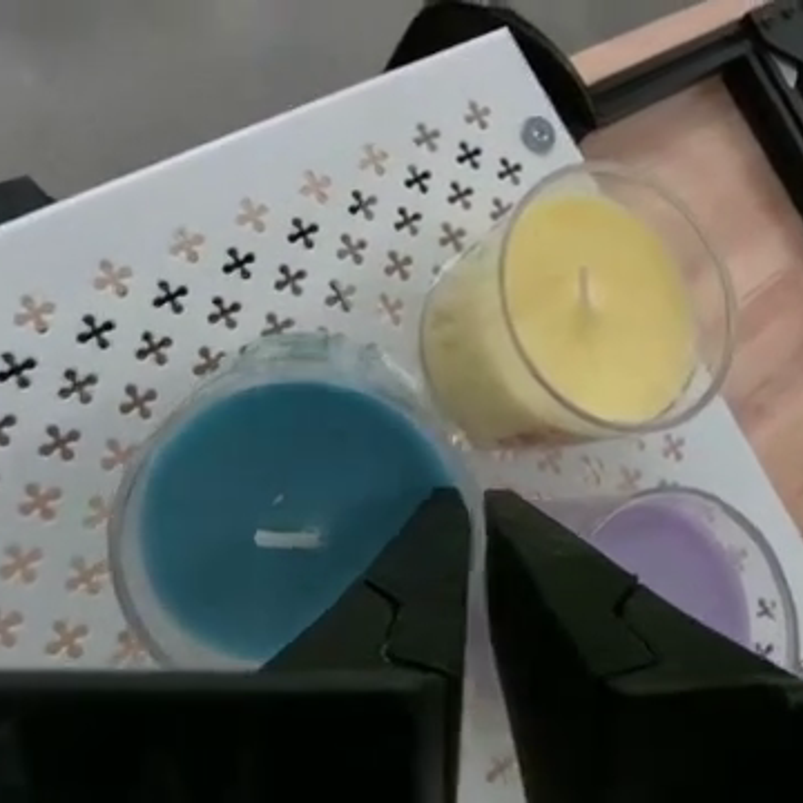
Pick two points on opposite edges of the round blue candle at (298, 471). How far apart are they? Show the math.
Physical size ≈ 4.1 cm
Opposite edges: (161, 603), (377, 397)
Size in the image = sqrt((377 - 161)^2 + (603 - 397)^2) = 298 px
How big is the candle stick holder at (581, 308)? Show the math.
Physical size ≈ 6.0 cm
Opposite edges: (421, 332), (729, 277)
Size in the image = sqrt((729 - 421)^2 + (332 - 277)^2) = 313 px
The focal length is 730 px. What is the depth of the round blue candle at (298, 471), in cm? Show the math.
Distance from the camera = focal length * physical size / size in the image = 730 * 4.1 / 298 = 10.0 cm
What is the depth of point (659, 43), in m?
0.396
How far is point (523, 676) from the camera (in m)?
0.080
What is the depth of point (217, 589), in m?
0.101
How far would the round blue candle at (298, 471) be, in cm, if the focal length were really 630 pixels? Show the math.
Distance from the camera = focal length * physical size / size in the image = 630 * 4.1 / 298 = 8.7 cm
